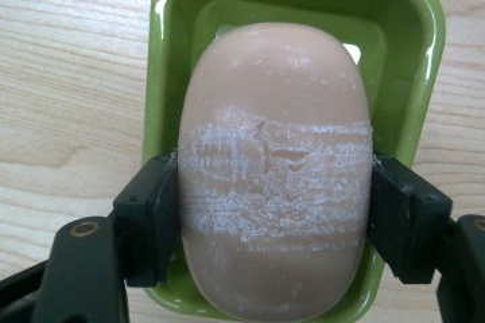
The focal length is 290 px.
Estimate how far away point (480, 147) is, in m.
0.134
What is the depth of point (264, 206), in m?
0.072
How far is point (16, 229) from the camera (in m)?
0.148
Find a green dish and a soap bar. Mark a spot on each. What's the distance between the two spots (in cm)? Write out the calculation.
Green dish: pixel (388, 30), depth ~ 11.5 cm
Soap bar: pixel (275, 140), depth ~ 6.8 cm
Gap in the image plane ~ 6.8 cm
Depth gap = 11.5 - 6.8 = 4.7 cm
Distance = sqrt(gap in the image plane**2 + depth gap**2) = sqrt(6.8**2 + 4.7**2) = 8.3 cm
